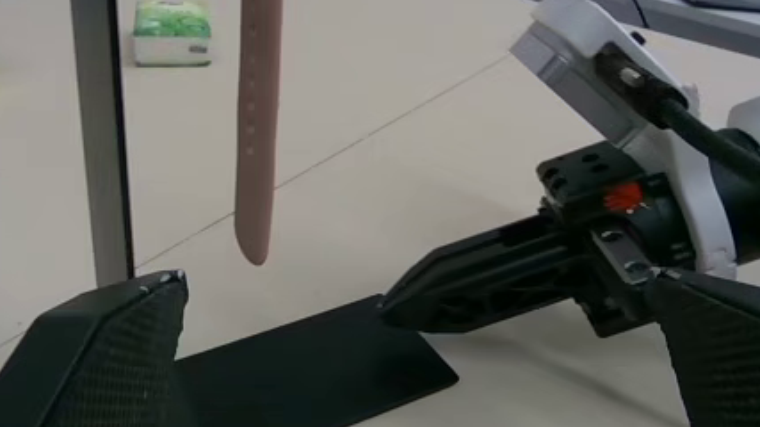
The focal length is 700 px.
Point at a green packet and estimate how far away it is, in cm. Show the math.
Location: (173, 29)
Edge pixels: (134, 32), (210, 32)
Size in pixels = 210 - 134 = 76 px
True size ≈ 5.2 cm
Depth = focal length * true size / size in pixels = 700 * 5.2 / 76 = 47.9 cm
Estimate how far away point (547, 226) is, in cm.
24.8
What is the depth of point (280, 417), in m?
0.238
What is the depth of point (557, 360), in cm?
27.2
